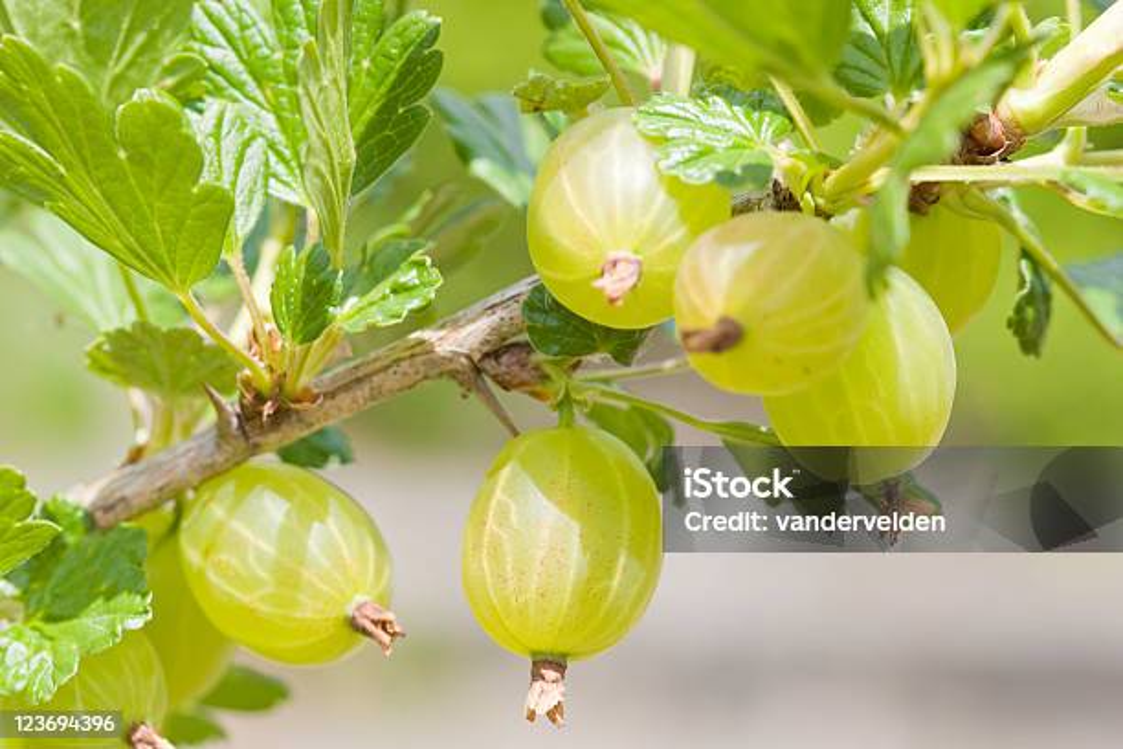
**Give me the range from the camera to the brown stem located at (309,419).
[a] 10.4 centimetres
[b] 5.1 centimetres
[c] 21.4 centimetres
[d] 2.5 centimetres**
c

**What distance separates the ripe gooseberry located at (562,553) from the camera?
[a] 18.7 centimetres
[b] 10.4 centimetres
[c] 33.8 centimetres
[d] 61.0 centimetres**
a

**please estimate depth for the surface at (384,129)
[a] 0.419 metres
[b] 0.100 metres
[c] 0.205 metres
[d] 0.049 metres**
c

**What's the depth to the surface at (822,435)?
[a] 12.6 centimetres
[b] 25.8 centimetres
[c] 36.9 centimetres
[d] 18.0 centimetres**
d

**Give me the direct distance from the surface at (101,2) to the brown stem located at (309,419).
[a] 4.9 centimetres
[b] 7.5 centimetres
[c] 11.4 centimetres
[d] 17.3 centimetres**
a

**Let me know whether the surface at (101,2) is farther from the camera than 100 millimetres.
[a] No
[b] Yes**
b

